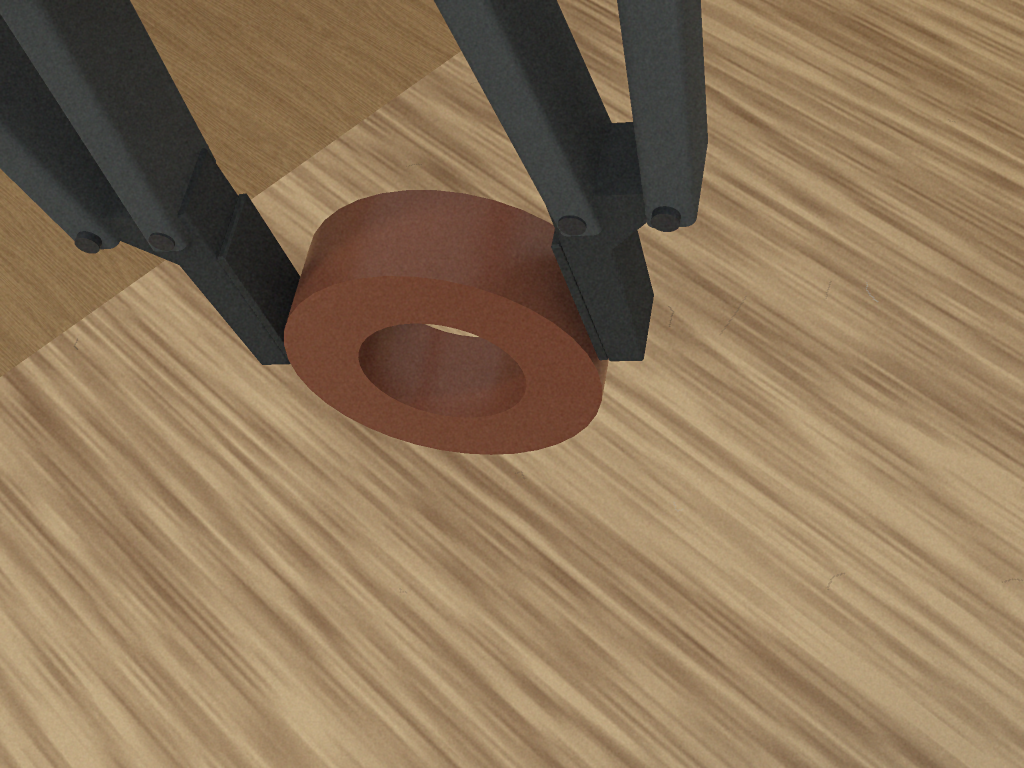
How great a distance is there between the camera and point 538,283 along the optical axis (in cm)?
27.7

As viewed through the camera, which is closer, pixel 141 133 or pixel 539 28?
pixel 539 28

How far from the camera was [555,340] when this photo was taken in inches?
11.03

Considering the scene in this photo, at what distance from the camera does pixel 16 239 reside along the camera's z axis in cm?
203.4

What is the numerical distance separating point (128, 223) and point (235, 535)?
30.6 centimetres

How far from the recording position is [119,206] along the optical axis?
27.7cm

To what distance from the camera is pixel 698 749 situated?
0.498m

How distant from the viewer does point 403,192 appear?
0.927ft

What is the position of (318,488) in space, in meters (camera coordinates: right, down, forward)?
(-0.070, 0.038, 0.578)

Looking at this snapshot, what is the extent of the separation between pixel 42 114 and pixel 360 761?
0.973 feet

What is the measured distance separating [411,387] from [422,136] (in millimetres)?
391

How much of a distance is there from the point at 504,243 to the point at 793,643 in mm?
279

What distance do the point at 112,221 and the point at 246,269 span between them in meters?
0.025

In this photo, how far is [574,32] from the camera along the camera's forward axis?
0.717 m

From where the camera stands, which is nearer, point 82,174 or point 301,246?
point 82,174

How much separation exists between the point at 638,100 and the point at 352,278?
7.2cm

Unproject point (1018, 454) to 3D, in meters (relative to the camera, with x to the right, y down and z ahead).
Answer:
(0.175, 0.024, 0.550)

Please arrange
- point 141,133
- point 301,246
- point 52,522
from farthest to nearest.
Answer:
point 301,246 → point 52,522 → point 141,133

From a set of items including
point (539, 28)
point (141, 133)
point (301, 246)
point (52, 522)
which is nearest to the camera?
point (539, 28)

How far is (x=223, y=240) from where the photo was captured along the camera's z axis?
0.283 metres

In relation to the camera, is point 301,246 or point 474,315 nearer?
point 474,315

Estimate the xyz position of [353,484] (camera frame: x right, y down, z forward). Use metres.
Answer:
(-0.058, 0.037, 0.577)

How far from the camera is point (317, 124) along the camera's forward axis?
209.9 centimetres
